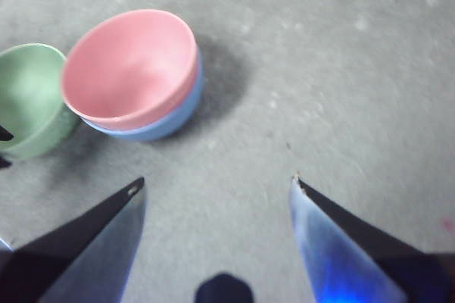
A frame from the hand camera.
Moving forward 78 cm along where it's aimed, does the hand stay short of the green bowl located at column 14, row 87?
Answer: No
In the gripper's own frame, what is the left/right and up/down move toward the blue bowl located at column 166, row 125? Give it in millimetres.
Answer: The in-plane displacement from the gripper axis to the blue bowl located at column 166, row 125 amounts to 50 mm left and 51 mm down.
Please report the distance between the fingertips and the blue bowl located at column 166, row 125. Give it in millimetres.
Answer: Measured from the fingertips, the blue bowl located at column 166, row 125 is 201 mm away.
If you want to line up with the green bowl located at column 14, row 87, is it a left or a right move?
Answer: Measured against the claw, the green bowl located at column 14, row 87 lies left.
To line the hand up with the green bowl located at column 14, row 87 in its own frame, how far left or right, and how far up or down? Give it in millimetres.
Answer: The in-plane displacement from the gripper axis to the green bowl located at column 14, row 87 amounts to 268 mm left and 51 mm down.
